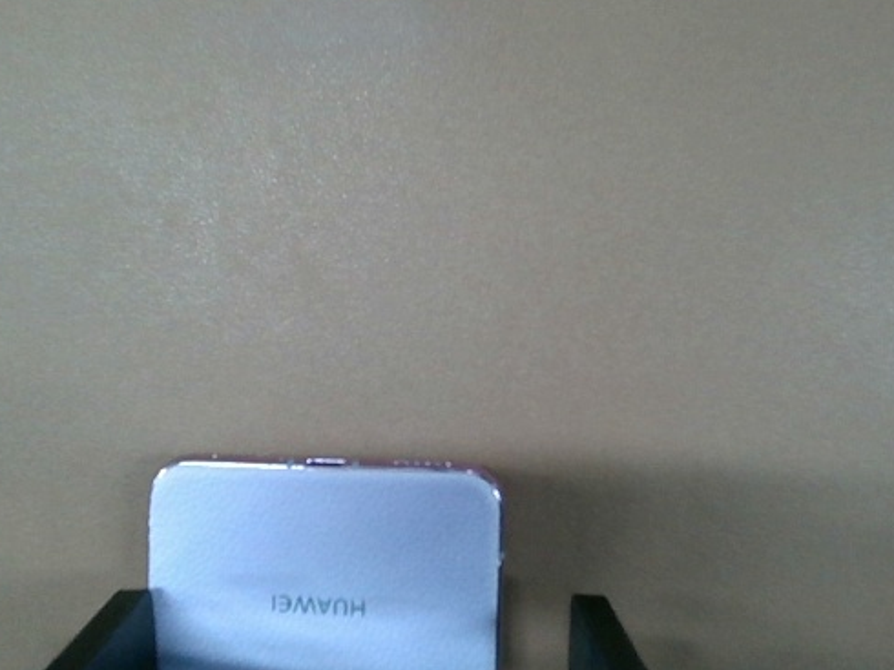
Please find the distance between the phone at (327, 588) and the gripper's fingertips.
1 inch
